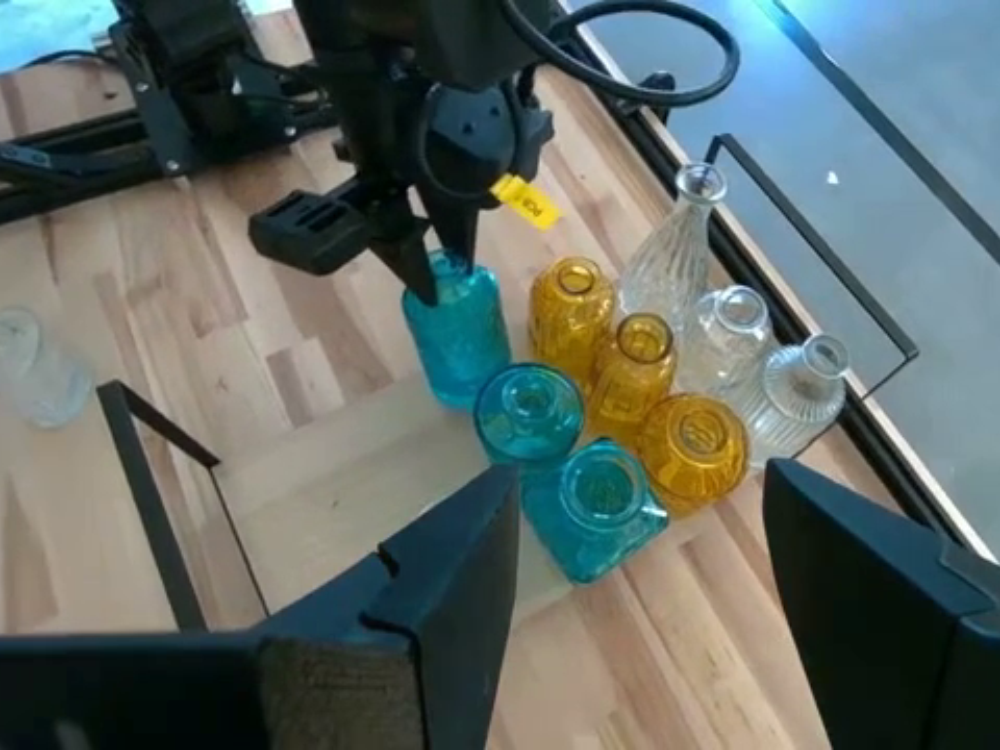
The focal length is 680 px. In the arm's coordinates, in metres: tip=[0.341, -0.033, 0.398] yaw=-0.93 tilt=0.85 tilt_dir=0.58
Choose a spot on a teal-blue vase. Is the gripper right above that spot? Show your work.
Teal-blue vase: at (457, 330)
Going straight down, the gripper lands at: (554, 679)
Error right in the picture: about -0.070 m
Error up in the picture: about 0.193 m
Picture right, in the arm's axes = (cos(yaw), sin(yaw)) = (cos(-0.93), sin(-0.93)) = (0.598, -0.802)
Picture up, in the arm's axes = (-sin(yaw), cos(yaw)) = (0.802, 0.598)
Move = error right * picture right + error up * picture up = -0.070 * (0.598, -0.802) + 0.193 * (0.802, 0.598) = (0.113, 0.172) m
Goal = tip + move = (0.341, -0.033) + (0.113, 0.172) = (0.454, 0.139) m
Distance to move = sqrt(0.113^2 + 0.172^2) = 0.206 m
Lined up (within 0.02 m)? 0.206 >= 0.02, so no
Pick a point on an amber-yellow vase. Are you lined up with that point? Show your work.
Amber-yellow vase: at (694, 434)
Going straight down, the gripper lands at: (554, 679)
Error right in the picture: about 0.077 m
Error up in the picture: about 0.127 m
Picture right, in the arm's axes = (cos(yaw), sin(yaw)) = (cos(-0.93), sin(-0.93)) = (0.598, -0.802)
Picture up, in the arm's axes = (-sin(yaw), cos(yaw)) = (0.802, 0.598)
Move = error right * picture right + error up * picture up = 0.077 * (0.598, -0.802) + 0.127 * (0.802, 0.598) = (0.148, 0.014) m
Goal = tip + move = (0.341, -0.033) + (0.148, 0.014) = (0.489, -0.019) m
Distance to move = sqrt(0.148^2 + 0.014^2) = 0.149 m
Lined up (within 0.02 m)? 0.149 >= 0.02, so no
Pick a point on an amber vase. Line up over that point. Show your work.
Amber vase: at (634, 367)
Going straight down, the gripper lands at: (554, 679)
Error right in the picture: about 0.041 m
Error up in the picture: about 0.167 m
Picture right, in the arm's axes = (cos(yaw), sin(yaw)) = (cos(-0.93), sin(-0.93)) = (0.598, -0.802)
Picture up, in the arm's axes = (-sin(yaw), cos(yaw)) = (0.802, 0.598)
Move = error right * picture right + error up * picture up = 0.041 * (0.598, -0.802) + 0.167 * (0.802, 0.598) = (0.158, 0.067) m
Goal = tip + move = (0.341, -0.033) + (0.158, 0.067) = (0.499, 0.034) m
Distance to move = sqrt(0.158^2 + 0.067^2) = 0.172 m
Lined up before moving (within 0.02 m)? 0.172 >= 0.02, so no
